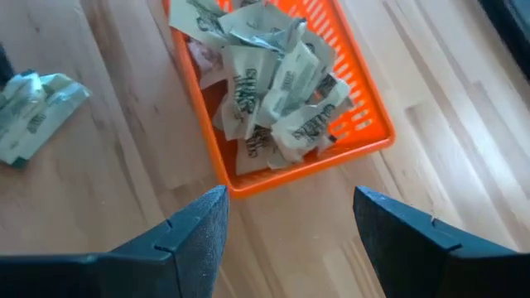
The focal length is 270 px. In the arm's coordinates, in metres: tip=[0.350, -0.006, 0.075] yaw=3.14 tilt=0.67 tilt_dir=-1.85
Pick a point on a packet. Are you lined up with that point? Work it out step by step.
Packet: at (249, 67)
Where the gripper would land if lowered vertically: (257, 210)
Error right in the image ≈ -0.014 m
Error up in the image ≈ 0.082 m
Image right, in the arm's axes = (cos(yaw), sin(yaw)) = (cos(3.14), sin(3.14)) = (-1.000, 0.002)
Image up, in the arm's axes = (-sin(yaw), cos(yaw)) = (-0.002, -1.000)
Move = error right · image right + error up · image up = -0.014 · (-1.000, 0.002) + 0.082 · (-0.002, -1.000) = (0.014, -0.082) m
New position = tip + move = (0.350, -0.006) + (0.014, -0.082) = (0.364, -0.088) m
Length of the move = √(0.014² + (-0.082)²) = 0.083 m
Lined up (within 0.02 m)? 0.083 ≥ 0.02, so no
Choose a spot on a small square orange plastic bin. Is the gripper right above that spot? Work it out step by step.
Small square orange plastic bin: at (363, 129)
Where the gripper would land if lowered vertically: (257, 210)
Error right in the image ≈ 0.067 m
Error up in the image ≈ 0.053 m
Image right, in the arm's axes = (cos(yaw), sin(yaw)) = (cos(3.14), sin(3.14)) = (-1.000, 0.002)
Image up, in the arm's axes = (-sin(yaw), cos(yaw)) = (-0.002, -1.000)
Move = error right · image right + error up · image up = 0.067 · (-1.000, 0.002) + 0.053 · (-0.002, -1.000) = (-0.067, -0.053) m
New position = tip + move = (0.350, -0.006) + (-0.067, -0.053) = (0.283, -0.059) m
Length of the move = √((-0.067)² + (-0.053)²) = 0.085 m
Lined up (within 0.02 m)? 0.085 ≥ 0.02, so no
